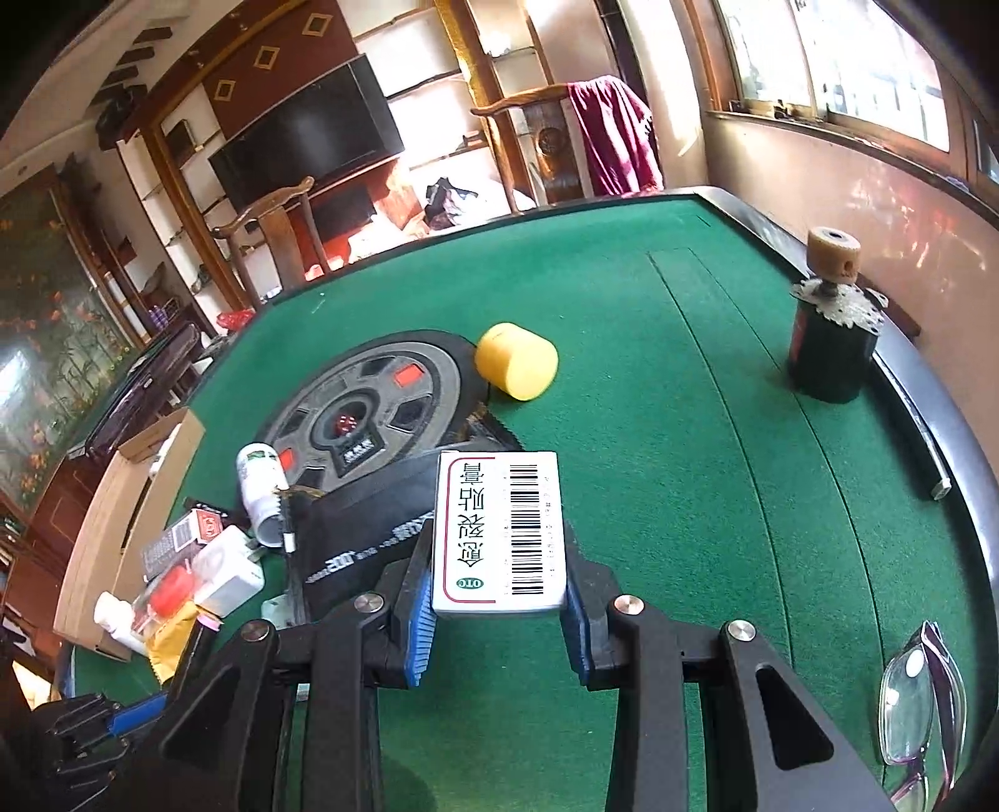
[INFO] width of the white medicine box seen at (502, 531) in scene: 0.034 m
